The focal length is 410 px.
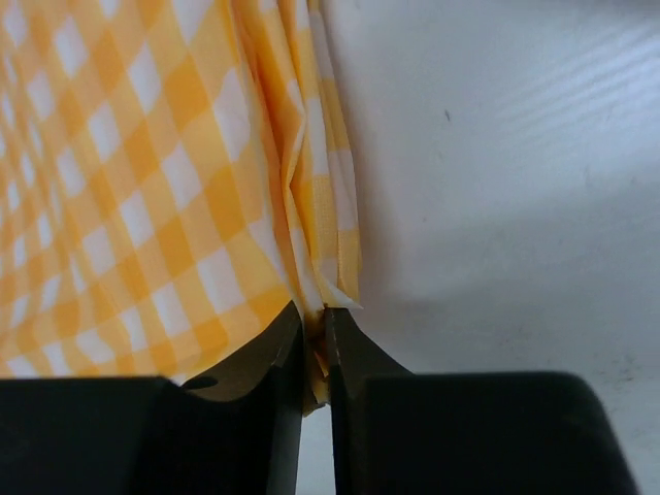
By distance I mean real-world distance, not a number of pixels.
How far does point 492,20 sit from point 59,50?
241 mm

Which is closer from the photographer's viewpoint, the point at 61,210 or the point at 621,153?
the point at 621,153

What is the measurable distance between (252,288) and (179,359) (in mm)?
72

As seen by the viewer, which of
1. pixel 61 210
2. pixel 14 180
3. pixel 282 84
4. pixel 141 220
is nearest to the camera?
pixel 282 84

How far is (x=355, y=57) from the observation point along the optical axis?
0.15 m

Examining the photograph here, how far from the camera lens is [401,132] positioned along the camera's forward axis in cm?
14.5

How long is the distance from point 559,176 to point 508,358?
0.06 metres

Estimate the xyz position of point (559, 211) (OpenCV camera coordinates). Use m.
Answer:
(0.068, -0.012, 0.122)

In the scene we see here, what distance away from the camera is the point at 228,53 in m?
0.16

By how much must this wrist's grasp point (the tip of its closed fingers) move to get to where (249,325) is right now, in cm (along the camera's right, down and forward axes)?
(-3.3, 1.5, 3.7)

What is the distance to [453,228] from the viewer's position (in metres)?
0.14

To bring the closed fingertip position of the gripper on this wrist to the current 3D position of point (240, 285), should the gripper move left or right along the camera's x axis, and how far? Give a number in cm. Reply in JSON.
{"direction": "left", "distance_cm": 3.6}

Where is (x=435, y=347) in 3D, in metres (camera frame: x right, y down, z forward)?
(0.039, 0.036, 0.154)

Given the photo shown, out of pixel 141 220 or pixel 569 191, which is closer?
pixel 569 191

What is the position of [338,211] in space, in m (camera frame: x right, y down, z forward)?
(0.002, -0.014, 0.147)

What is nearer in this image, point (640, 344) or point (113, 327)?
point (640, 344)

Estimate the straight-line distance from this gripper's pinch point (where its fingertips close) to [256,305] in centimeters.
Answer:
4.3

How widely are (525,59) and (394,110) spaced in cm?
4.4

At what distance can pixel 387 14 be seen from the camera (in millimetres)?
140

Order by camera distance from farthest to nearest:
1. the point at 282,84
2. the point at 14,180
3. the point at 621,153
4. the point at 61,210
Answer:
the point at 14,180 → the point at 61,210 → the point at 282,84 → the point at 621,153

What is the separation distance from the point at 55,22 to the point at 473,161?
25.0cm

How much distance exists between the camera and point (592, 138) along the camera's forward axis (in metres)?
0.11

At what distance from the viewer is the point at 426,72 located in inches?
5.35

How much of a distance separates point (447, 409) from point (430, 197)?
0.12 m

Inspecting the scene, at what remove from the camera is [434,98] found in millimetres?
136

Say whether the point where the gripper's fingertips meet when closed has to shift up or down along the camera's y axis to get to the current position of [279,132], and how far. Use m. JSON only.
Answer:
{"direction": "up", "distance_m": 0.063}

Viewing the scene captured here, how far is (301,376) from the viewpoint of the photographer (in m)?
0.12
